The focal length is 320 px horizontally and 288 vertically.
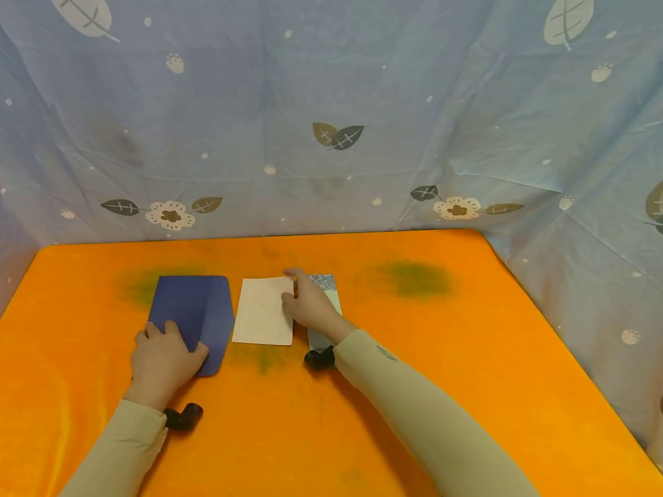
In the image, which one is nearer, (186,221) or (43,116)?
(43,116)

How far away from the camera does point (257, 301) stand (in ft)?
1.94

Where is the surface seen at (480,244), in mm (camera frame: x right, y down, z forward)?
(345, -10, 812)

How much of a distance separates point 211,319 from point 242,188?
0.912ft

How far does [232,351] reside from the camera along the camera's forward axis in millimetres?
524

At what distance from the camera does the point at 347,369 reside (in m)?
0.46

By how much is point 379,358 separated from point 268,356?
7.63 inches

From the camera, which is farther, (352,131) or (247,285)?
(247,285)

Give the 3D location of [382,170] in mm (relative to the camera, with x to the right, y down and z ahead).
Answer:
(96, -167, 643)

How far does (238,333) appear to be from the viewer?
54.7 cm

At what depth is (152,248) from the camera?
0.65 metres

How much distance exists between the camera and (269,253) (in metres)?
0.69

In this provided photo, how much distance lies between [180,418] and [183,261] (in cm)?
33.4

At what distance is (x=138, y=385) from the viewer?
0.39 metres

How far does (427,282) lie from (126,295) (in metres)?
0.60

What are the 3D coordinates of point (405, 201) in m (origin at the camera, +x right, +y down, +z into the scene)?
(0.158, -0.114, 0.725)

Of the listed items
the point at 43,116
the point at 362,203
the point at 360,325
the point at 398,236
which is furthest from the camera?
the point at 398,236

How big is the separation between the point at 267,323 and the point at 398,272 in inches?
11.95

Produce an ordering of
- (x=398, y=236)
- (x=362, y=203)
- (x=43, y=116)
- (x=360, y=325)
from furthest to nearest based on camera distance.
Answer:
1. (x=398, y=236)
2. (x=362, y=203)
3. (x=360, y=325)
4. (x=43, y=116)

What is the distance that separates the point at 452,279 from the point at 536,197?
0.23 meters

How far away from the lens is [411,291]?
673 mm

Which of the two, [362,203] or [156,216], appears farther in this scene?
[362,203]

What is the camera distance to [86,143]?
0.46 metres
